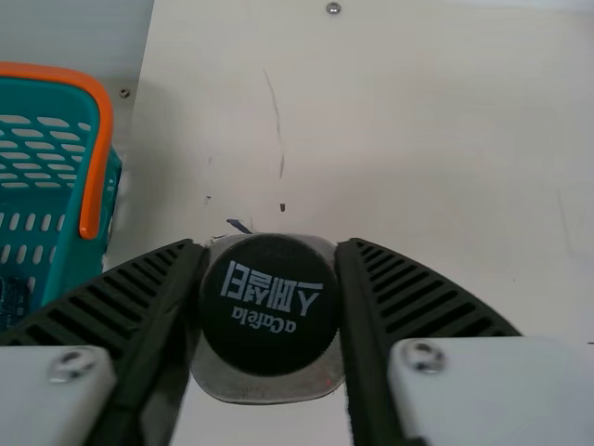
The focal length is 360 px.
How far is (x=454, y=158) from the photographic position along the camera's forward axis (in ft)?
1.001

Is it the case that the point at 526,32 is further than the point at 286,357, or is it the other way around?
the point at 526,32

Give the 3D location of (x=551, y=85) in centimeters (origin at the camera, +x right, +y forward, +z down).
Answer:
(23.8, 33.4, -12.3)

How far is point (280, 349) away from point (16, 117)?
1.069 ft

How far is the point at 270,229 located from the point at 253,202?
2.5 cm

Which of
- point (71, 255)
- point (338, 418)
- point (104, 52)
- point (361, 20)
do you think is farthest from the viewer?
point (104, 52)

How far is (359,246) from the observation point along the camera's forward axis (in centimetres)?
12.0

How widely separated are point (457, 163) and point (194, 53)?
0.817 feet

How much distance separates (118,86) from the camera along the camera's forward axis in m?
0.473

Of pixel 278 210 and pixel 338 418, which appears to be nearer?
pixel 338 418

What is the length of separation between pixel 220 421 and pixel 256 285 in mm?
187

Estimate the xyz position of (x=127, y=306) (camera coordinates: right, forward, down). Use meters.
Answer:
(-0.041, 0.087, 0.021)

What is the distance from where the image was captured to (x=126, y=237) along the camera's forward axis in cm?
27.0

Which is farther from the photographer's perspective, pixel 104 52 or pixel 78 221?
pixel 104 52

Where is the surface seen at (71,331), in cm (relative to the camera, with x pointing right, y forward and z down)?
(-5.0, 8.0, 2.5)

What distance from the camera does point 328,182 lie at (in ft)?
0.958

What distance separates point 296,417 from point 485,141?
26.8 centimetres

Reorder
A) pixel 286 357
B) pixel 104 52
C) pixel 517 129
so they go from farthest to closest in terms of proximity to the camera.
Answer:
pixel 104 52, pixel 517 129, pixel 286 357

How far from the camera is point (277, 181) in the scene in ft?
0.951

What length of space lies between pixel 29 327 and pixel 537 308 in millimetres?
312

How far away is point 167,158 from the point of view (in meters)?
0.291

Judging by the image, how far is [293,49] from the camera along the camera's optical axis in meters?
0.329

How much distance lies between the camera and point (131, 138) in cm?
29.4
